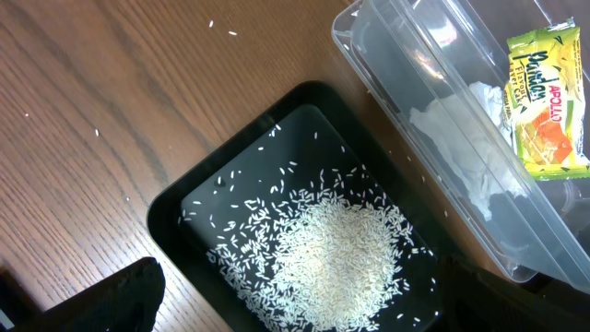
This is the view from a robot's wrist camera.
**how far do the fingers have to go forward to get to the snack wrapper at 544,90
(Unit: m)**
About 0.19 m.

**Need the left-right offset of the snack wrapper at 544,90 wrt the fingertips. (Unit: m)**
0.21 m to the right.

